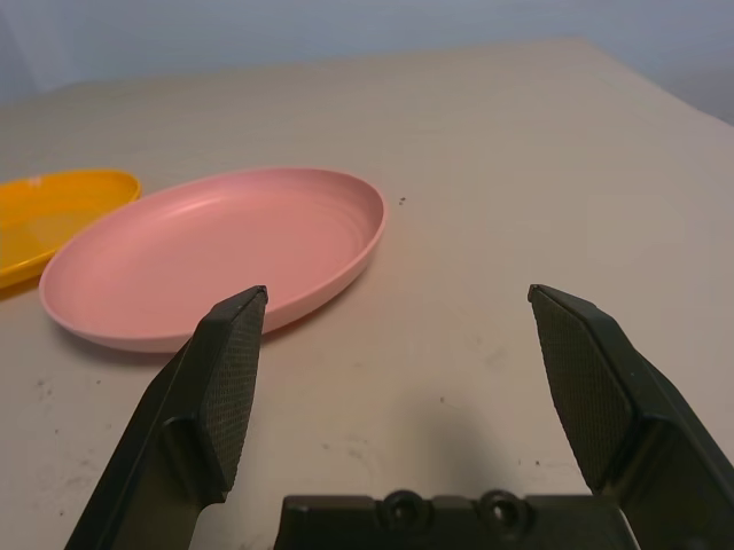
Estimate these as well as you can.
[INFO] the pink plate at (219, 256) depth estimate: 289mm.
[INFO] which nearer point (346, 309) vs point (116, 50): Point (346, 309).
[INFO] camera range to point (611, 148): 351mm.
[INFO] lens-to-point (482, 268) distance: 248mm.
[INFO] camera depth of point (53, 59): 792mm.
